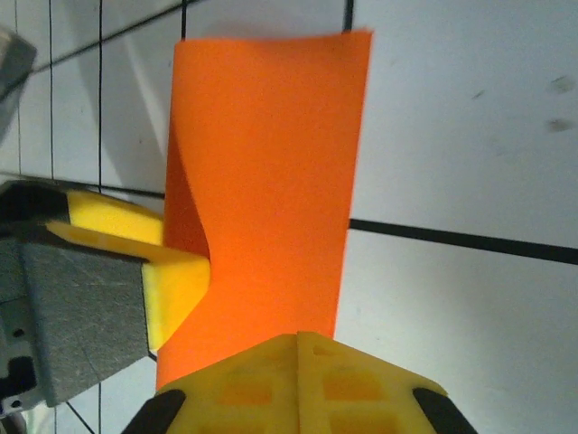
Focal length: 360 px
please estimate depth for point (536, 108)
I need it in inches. Close to 3.6 in.
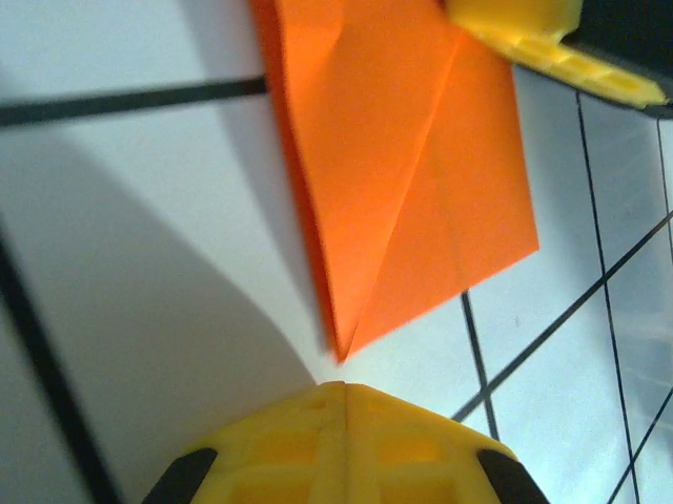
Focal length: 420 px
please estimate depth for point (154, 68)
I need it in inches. Close to 2.8 in.
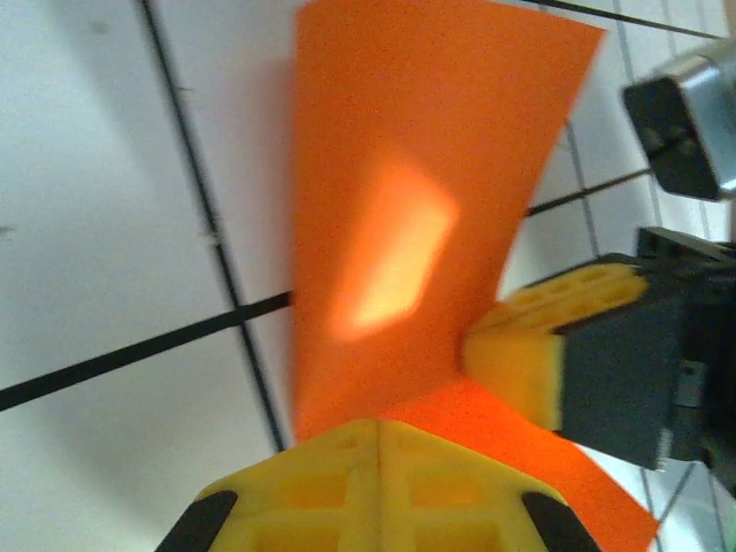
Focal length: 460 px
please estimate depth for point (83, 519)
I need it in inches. Close to 3.6 in.
